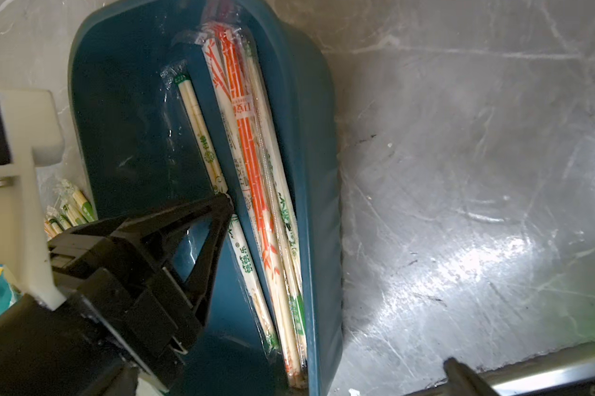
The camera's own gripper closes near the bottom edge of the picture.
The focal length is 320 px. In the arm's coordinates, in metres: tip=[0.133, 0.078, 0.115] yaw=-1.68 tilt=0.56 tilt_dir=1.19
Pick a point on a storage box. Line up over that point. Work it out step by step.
Storage box: pixel (122, 117)
Going straight down, the gripper lands at: (381, 233)
Offset right in the image: about -0.161 m
Offset up in the image: about 0.058 m
Image right, in the arm's axes = (cos(yaw), sin(yaw)) = (cos(-1.68), sin(-1.68)) = (-0.109, -0.994)
Image up, in the arm's axes = (-sin(yaw), cos(yaw)) = (0.994, -0.109)
Move = offset right * image right + offset up * image up = -0.161 * (-0.109, -0.994) + 0.058 * (0.994, -0.109) = (0.075, 0.154) m
Goal = tip + move = (0.133, 0.078) + (0.075, 0.154) = (0.208, 0.232) m
Distance to move = sqrt(0.075^2 + 0.154^2) = 0.171 m
Lined up to begin with (within 0.02 m)? 0.171 >= 0.02, so no
